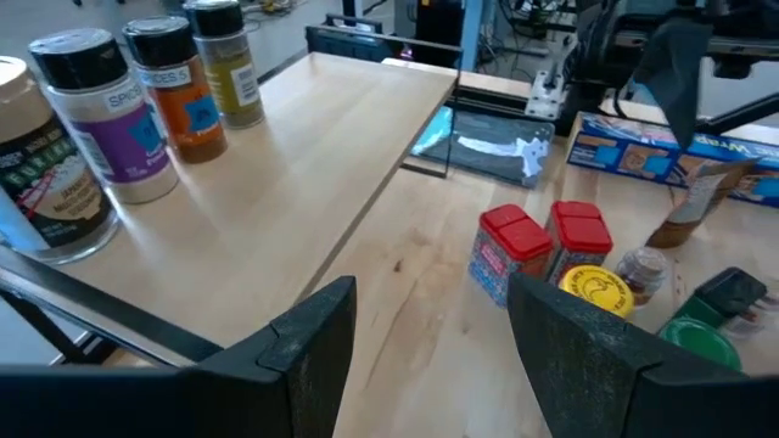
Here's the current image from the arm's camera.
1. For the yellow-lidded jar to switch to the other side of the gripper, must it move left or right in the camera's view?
left
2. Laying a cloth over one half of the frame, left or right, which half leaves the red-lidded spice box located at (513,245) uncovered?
left
